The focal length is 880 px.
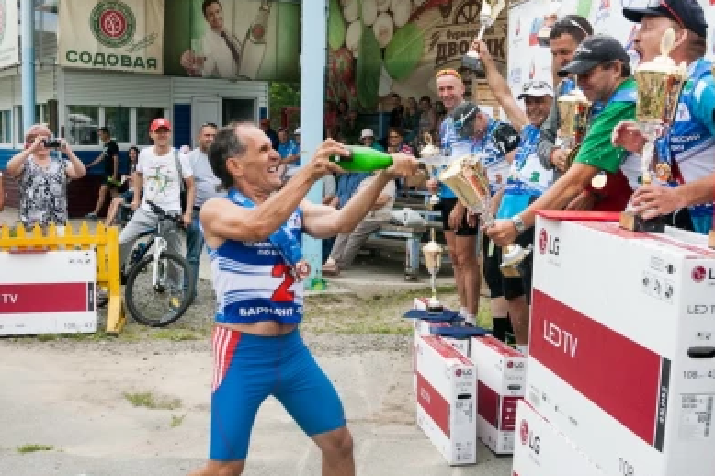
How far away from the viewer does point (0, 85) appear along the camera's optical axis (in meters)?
24.6

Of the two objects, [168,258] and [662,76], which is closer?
[662,76]

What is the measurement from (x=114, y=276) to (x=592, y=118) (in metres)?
5.39

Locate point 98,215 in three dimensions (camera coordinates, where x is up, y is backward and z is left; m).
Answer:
(0.44, -17.89, 5.18)

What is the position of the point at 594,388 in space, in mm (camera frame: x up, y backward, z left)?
(-455, -2608, -715)

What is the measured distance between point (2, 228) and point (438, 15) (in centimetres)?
1191

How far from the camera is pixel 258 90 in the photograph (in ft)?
70.9

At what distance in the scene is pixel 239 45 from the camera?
60.2ft

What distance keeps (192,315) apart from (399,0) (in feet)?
38.7

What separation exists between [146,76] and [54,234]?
492 inches

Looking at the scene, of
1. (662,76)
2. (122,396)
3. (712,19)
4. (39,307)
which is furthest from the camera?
(39,307)

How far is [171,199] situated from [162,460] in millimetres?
4192

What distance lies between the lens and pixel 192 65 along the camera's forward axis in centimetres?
1785

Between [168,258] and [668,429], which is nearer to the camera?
[668,429]

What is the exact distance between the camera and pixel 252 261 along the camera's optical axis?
11.0ft

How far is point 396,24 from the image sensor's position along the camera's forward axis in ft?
61.3

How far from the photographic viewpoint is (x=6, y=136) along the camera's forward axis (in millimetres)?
24942

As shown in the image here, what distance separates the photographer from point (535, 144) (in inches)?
207

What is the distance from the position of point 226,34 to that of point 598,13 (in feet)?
41.4

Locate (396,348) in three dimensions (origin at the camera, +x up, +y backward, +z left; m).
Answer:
(-0.91, -7.23, -0.32)

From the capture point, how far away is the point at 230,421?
3302 millimetres

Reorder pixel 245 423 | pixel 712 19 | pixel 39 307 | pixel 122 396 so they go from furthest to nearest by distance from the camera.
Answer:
1. pixel 39 307
2. pixel 122 396
3. pixel 712 19
4. pixel 245 423

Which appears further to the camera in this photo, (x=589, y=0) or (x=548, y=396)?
(x=589, y=0)
